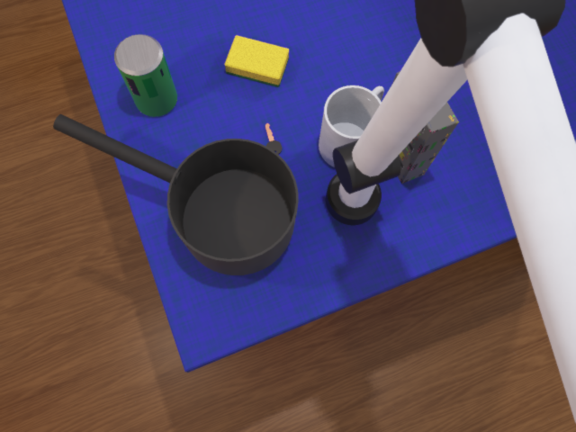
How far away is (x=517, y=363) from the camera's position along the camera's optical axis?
1371 millimetres

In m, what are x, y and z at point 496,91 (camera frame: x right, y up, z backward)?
(0.121, 0.072, -0.311)

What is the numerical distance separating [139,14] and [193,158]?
13.17 inches

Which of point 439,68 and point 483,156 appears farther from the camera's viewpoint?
point 483,156

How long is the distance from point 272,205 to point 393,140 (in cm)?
30.5

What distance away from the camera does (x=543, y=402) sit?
4.401ft

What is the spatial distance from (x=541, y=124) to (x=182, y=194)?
538 millimetres

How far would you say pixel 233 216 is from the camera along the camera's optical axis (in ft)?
2.563

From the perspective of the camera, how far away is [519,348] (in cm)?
138.2

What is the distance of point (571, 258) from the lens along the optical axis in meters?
0.300

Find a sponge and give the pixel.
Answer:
(256,61)

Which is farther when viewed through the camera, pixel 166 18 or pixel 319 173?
pixel 166 18

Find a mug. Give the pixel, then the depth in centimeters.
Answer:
(346,117), 81.7 centimeters

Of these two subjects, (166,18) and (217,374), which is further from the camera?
(217,374)

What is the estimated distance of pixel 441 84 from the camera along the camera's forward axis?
1.280ft

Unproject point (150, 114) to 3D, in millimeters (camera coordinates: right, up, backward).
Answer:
(-211, 156, -824)

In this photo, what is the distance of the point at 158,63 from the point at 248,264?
0.299 meters

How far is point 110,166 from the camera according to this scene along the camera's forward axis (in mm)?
1523

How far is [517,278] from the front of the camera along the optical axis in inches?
56.74
